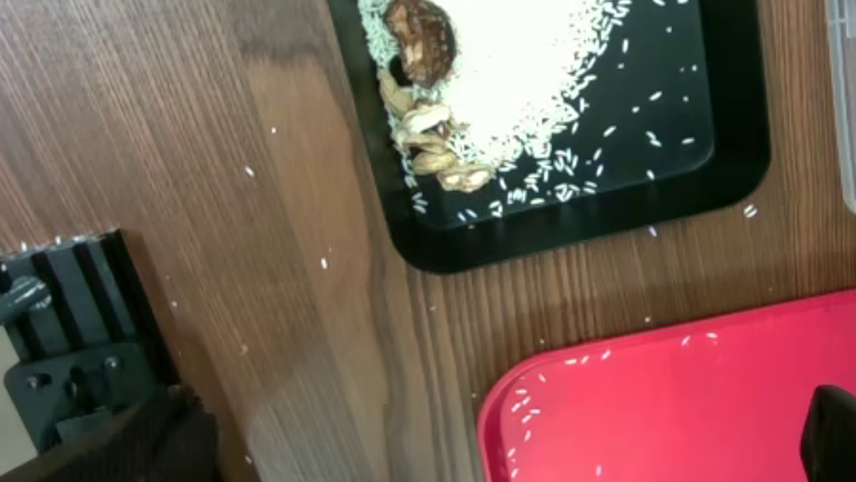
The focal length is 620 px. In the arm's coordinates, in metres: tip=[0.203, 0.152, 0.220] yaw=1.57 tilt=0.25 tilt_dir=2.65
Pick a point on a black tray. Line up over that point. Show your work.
Black tray: pixel (708, 172)
Where the gripper would land: (454, 160)
Offset right in the image ~ 0.138 m
Offset up in the image ~ -0.009 m
Image right, in the arm's axes = (cos(yaw), sin(yaw)) = (cos(1.57), sin(1.57)) = (0.001, 1.000)
Image up, in the arm's axes = (-sin(yaw), cos(yaw)) = (-1.000, 0.001)
Move = offset right * image right + offset up * image up = 0.138 * (0.001, 1.000) + (-0.009) * (-1.000, 0.001) = (0.009, 0.138) m
New position = tip + move = (0.203, 0.152) + (0.009, 0.138) = (0.212, 0.290) m
Distance to move = sqrt(0.009**2 + 0.138**2) = 0.138 m
Already lined up (within 0.02 m)? 0.138 >= 0.02, so no
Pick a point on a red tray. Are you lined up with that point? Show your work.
Red tray: pixel (642, 427)
Where the gripper would land: (454, 160)
Offset right in the image ~ 0.112 m
Offset up in the image ~ -0.169 m
Image right, in the arm's axes = (cos(yaw), sin(yaw)) = (cos(1.57), sin(1.57)) = (0.001, 1.000)
Image up, in the arm's axes = (-sin(yaw), cos(yaw)) = (-1.000, 0.001)
Move = offset right * image right + offset up * image up = 0.112 * (0.001, 1.000) + (-0.169) * (-1.000, 0.001) = (0.169, 0.112) m
New position = tip + move = (0.203, 0.152) + (0.169, 0.112) = (0.372, 0.264) m
Distance to move = sqrt(0.169**2 + 0.112**2) = 0.203 m
Lined up (within 0.02 m)? 0.203 >= 0.02, so no
